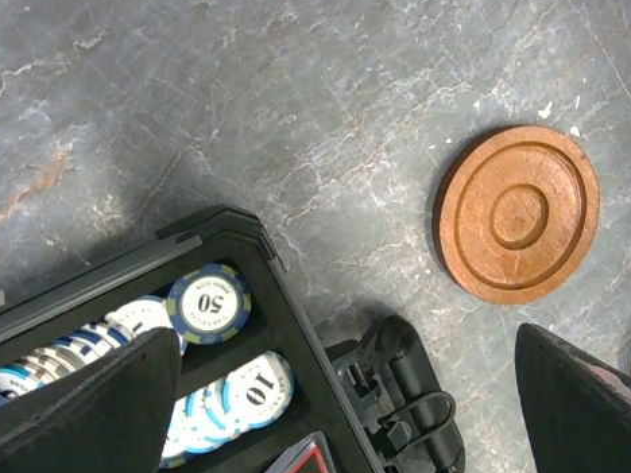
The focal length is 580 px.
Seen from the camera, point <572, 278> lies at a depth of 375 mm.
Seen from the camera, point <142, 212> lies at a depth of 302 mm.
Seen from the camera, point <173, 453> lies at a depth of 293 mm.
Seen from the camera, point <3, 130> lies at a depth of 280 mm.
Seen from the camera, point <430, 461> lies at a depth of 360 mm.
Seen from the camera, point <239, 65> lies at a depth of 297 mm.
